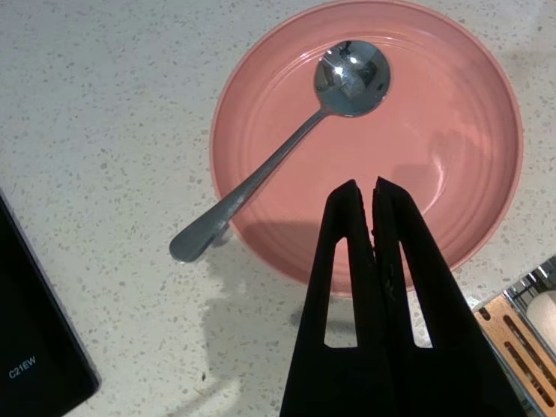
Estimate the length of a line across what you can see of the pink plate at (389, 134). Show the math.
Real span ≈ 19.7 cm
Endpoints: (210, 153), (520, 121)
Span in pixels = √((520 - 210)² + (153 - 121)²) = 312 px
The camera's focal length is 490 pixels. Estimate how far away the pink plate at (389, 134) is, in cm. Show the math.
Depth = focal length · real span / span in pixels = 490 · 19.7 / 312 = 30.9 cm
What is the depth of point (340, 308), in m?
0.308
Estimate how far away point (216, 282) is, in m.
0.333
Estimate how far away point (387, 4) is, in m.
0.314
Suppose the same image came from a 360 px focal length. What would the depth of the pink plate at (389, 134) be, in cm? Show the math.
Depth = focal length · real span / span in pixels = 360 · 19.7 / 312 = 22.7 cm
